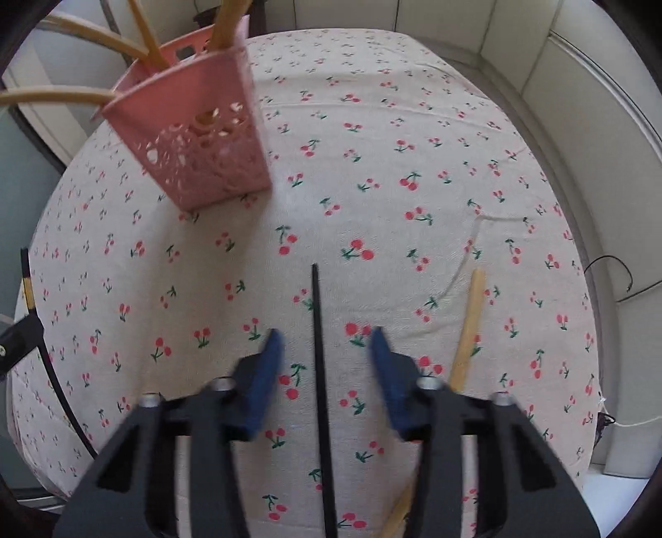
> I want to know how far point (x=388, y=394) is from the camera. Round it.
about 8 cm
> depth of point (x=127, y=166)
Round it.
about 18 cm
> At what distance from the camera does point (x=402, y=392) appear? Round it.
about 8 cm
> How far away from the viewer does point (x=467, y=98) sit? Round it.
about 21 cm
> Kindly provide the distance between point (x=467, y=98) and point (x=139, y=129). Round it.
about 31 cm
